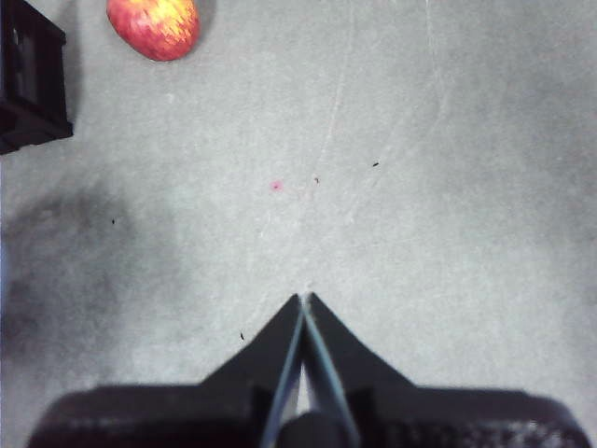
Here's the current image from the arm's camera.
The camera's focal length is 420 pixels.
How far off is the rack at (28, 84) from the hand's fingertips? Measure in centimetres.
37.5 cm
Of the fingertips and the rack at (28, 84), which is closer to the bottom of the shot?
the fingertips
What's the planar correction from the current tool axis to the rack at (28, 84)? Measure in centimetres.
24.6 cm to the left, then 5.2 cm up
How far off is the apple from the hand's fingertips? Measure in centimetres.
31.8 cm
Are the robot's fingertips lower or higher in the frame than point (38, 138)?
lower
